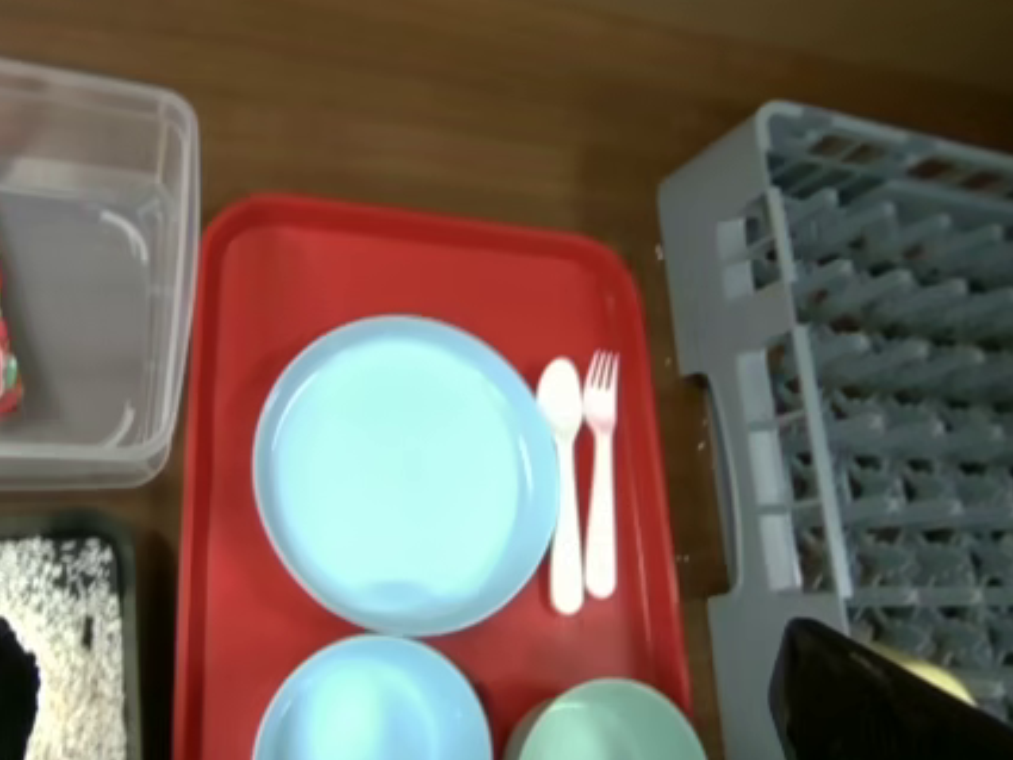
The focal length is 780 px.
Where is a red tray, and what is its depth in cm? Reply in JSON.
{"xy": [315, 263], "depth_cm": 48.5}
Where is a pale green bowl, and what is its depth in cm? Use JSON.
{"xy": [606, 754], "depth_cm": 44.8}
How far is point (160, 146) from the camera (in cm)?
40.5
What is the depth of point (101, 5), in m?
0.50
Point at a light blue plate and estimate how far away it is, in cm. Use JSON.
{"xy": [406, 451], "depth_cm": 46.5}
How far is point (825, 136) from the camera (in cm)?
53.5
